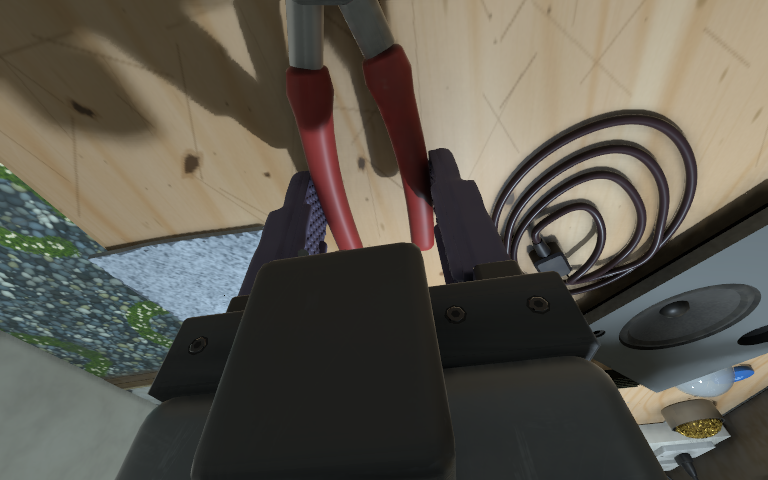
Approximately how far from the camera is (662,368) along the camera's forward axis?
350mm

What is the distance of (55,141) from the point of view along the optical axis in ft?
0.560

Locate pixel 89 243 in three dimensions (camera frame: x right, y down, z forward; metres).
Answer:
(-1.121, 0.013, 1.181)

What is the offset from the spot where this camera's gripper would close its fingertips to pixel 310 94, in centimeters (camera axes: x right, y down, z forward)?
(-2.2, -2.4, -4.4)

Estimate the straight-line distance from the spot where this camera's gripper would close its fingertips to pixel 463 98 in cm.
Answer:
6.6

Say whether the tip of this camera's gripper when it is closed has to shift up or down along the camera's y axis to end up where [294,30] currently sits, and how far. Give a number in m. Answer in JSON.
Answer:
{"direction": "up", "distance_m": 0.040}

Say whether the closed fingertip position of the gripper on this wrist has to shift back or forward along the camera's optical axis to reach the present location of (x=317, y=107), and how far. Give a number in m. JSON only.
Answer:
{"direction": "back", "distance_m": 0.041}

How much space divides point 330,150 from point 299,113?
0.062 feet

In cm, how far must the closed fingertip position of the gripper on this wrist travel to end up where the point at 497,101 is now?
8.0

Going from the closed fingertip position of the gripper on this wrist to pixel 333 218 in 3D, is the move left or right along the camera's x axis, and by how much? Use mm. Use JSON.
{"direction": "left", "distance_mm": 20}

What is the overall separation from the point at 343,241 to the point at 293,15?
0.323ft

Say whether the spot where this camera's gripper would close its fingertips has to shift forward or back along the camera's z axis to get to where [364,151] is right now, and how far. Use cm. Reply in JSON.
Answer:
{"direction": "forward", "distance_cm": 2.6}

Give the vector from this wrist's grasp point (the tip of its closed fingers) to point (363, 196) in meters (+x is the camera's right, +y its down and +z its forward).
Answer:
(-0.009, -0.001, 0.048)

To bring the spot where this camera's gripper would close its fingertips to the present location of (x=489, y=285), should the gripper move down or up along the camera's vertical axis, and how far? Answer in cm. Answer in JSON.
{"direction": "down", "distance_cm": 3.9}

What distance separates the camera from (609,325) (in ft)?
0.921

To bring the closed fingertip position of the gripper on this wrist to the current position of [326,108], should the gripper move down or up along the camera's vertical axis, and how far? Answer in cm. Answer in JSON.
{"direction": "up", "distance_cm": 2.2}

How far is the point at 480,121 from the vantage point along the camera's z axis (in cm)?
17.1

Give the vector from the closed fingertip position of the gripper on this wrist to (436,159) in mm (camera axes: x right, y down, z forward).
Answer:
(28, -7, -19)

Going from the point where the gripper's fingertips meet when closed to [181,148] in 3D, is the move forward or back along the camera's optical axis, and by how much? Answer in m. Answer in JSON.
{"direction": "forward", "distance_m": 0.020}
